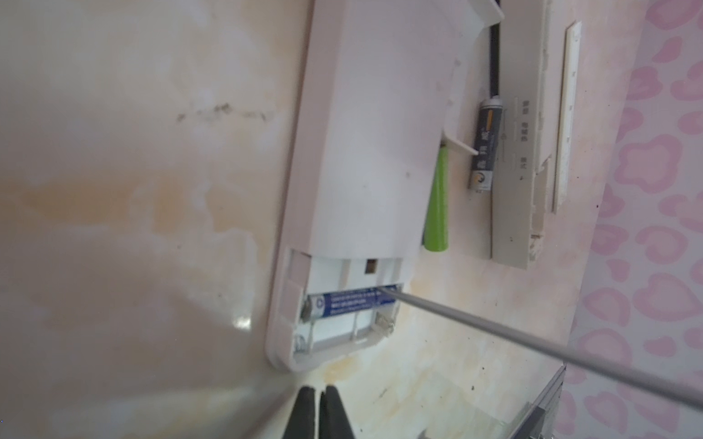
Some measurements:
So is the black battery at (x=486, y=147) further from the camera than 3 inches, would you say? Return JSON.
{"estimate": true}
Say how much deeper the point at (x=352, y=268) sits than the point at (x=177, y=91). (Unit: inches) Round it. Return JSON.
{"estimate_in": 1}
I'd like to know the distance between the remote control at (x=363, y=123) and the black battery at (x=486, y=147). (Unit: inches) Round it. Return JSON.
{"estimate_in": 4}
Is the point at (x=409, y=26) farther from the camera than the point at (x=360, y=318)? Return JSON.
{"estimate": false}
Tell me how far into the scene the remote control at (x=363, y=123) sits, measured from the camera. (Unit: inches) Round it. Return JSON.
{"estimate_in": 3}
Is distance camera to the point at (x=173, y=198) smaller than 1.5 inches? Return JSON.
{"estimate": false}
